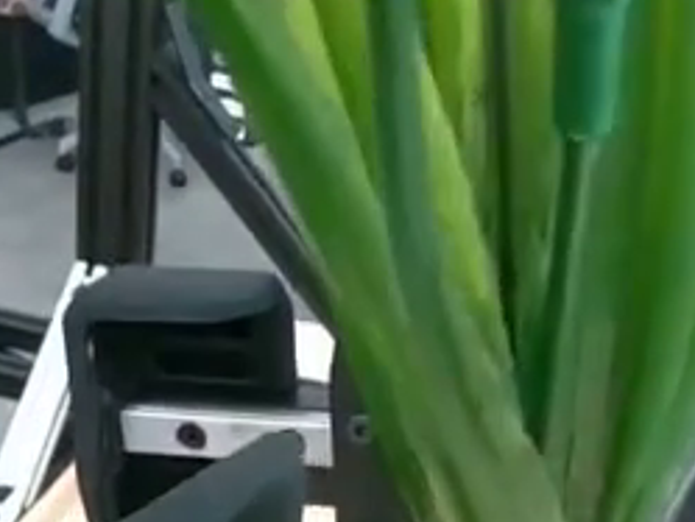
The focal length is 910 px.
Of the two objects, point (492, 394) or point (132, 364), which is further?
point (132, 364)

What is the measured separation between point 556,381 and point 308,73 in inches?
1.71

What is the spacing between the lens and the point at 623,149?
0.294ft

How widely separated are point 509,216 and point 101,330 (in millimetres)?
101

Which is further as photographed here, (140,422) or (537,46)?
(140,422)

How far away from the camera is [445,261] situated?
3.68 inches

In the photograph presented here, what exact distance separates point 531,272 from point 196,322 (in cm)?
8.9

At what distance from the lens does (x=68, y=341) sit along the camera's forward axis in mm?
174

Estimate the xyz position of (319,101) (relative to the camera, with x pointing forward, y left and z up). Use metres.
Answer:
(0.087, 0.002, 0.015)

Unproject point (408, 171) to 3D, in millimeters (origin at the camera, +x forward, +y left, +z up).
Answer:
(90, -6, 9)

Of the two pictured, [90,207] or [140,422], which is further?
[90,207]

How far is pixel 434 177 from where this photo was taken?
9.1 cm

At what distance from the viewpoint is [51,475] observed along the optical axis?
541 millimetres

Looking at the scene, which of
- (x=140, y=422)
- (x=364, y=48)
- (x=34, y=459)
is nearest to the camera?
(x=364, y=48)

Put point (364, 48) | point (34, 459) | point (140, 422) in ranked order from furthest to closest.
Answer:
point (34, 459) → point (140, 422) → point (364, 48)

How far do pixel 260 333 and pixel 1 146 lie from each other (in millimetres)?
3680

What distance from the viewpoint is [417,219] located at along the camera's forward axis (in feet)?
0.300

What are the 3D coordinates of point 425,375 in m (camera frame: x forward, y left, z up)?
(0.098, -0.009, -0.012)

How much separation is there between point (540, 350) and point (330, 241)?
0.027 meters

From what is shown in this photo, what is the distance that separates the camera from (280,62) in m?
0.085

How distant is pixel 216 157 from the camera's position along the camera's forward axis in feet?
1.705

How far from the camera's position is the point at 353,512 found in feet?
0.513
